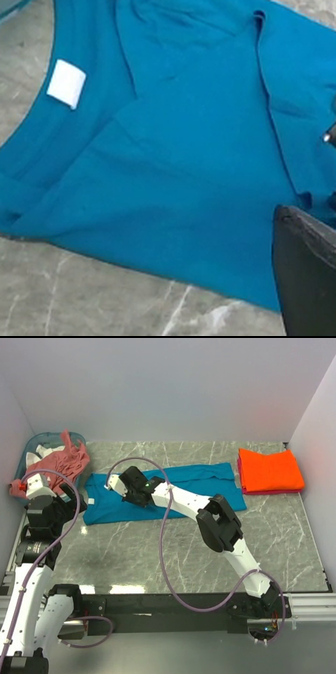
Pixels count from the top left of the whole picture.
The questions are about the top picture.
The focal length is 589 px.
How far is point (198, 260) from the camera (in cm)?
38.5
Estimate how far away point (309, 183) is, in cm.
43.3
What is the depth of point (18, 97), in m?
0.375
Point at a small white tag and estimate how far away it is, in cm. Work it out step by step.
Pixel: (64, 83)
Edges: (61, 100), (73, 64)
Size in the image = sqrt((73 - 61)^2 + (100 - 64)^2) = 38 px
Real size ≈ 2.5 cm
Distance = focal length * real size / size in the image = 589 * 2.5 / 38 = 38.8 cm
